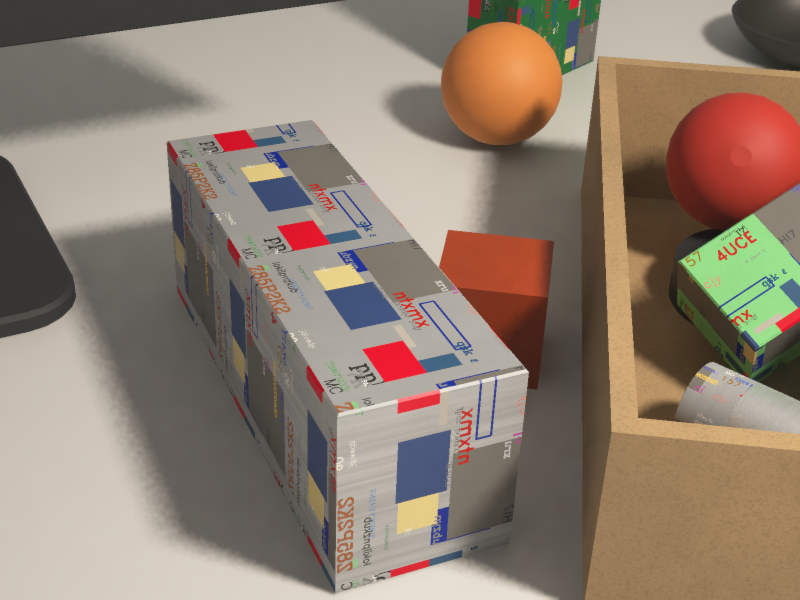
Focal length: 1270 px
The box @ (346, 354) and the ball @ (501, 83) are 30 centimeters apart.
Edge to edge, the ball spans 6 centimeters.
